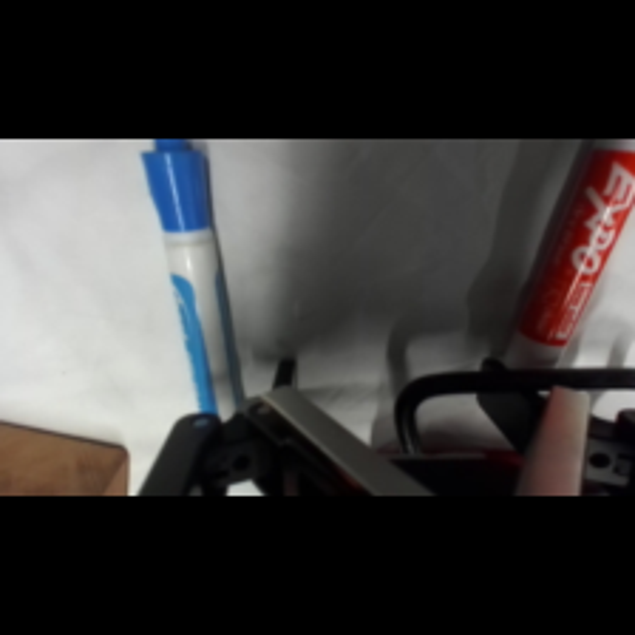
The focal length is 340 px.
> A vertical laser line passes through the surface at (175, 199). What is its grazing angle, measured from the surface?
82 degrees.
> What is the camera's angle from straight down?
25 degrees.
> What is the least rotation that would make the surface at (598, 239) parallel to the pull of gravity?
84 degrees.
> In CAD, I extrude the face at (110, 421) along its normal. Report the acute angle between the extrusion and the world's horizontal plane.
90 degrees.
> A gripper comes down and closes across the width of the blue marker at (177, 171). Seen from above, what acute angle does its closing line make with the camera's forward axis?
88 degrees.
